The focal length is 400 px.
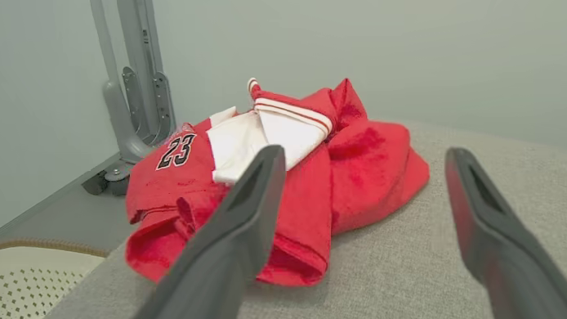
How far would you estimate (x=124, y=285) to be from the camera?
11.45 inches

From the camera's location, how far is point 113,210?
0.925m

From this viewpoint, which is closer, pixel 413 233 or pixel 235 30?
pixel 413 233

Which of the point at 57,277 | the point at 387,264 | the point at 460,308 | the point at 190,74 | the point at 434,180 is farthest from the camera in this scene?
the point at 190,74

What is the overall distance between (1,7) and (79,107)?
22.7 centimetres

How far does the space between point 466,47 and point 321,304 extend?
58.4 centimetres

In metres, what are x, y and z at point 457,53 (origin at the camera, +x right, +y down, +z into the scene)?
(0.314, -0.193, 0.672)

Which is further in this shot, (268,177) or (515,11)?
(515,11)

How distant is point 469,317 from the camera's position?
0.768 feet

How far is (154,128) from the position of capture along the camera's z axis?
1.024m

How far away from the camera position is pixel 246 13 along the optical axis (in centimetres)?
81.9

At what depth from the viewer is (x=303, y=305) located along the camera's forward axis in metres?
0.258

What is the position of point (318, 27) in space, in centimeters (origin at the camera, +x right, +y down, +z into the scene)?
(6.8, -26.0, 76.7)

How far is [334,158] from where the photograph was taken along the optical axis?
34.5cm

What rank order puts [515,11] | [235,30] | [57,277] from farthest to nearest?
[235,30] → [57,277] → [515,11]

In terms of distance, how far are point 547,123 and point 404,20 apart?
0.328 metres

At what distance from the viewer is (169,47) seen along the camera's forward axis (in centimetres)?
94.3

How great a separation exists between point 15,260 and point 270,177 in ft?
2.314

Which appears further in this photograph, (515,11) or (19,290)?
(19,290)

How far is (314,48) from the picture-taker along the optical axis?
791 millimetres

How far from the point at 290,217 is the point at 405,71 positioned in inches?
22.24

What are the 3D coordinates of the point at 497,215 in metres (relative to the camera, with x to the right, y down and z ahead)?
(0.044, 0.012, 0.077)

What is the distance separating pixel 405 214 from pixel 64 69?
0.742 metres
